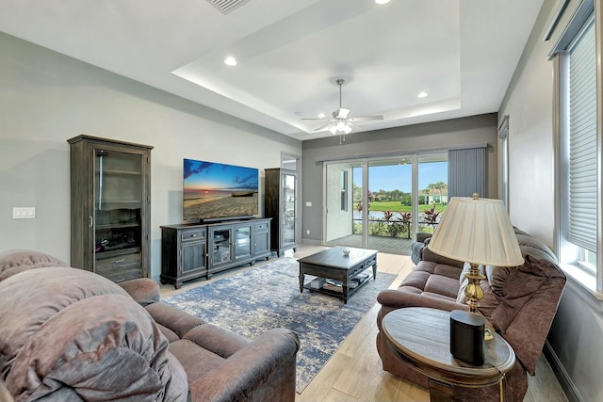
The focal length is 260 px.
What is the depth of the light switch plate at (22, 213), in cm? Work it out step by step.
Endpoints: (12, 212), (35, 212)
True size ≈ 24.4 cm
Size in the image = 35 − 12 = 23 px
Depth = focal length × true size ÷ size in the image = 260 × 24.4 ÷ 23 = 275.8 cm
